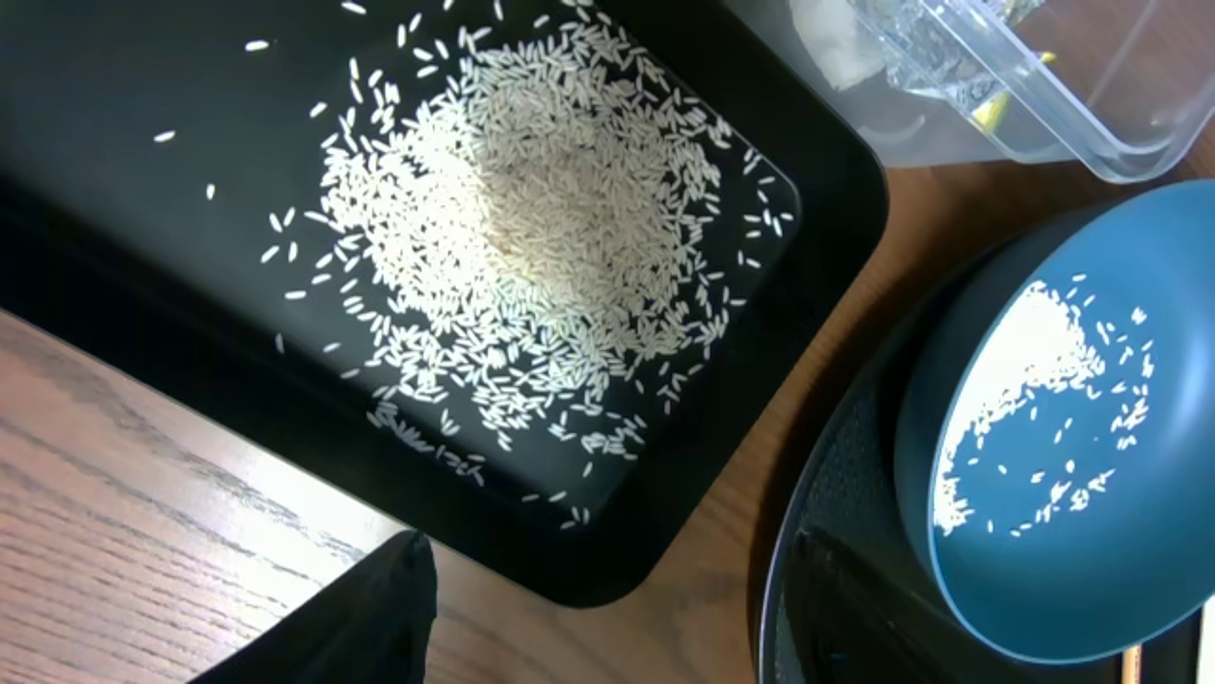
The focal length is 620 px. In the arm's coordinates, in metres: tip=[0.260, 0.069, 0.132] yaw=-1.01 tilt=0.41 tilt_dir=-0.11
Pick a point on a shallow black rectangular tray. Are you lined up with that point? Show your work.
Shallow black rectangular tray: at (120, 276)
Where the gripper would land: (509, 379)
Error right in the image ≈ -0.125 m
Error up in the image ≈ 0.038 m
Image right, in the arm's axes = (cos(yaw), sin(yaw)) = (cos(-1.01), sin(-1.01)) = (0.532, -0.847)
Image up, in the arm's axes = (-sin(yaw), cos(yaw)) = (0.847, 0.532)
Move = error right * image right + error up * image up = -0.125 * (0.532, -0.847) + 0.038 * (0.847, 0.532) = (-0.034, 0.126) m
New position = tip + move = (0.260, 0.069) + (-0.034, 0.126) = (0.226, 0.195) m
Length of the move = sqrt((-0.034)^2 + 0.126^2) = 0.131 m
Lined up (within 0.02 m)? 0.131 >= 0.02, so no
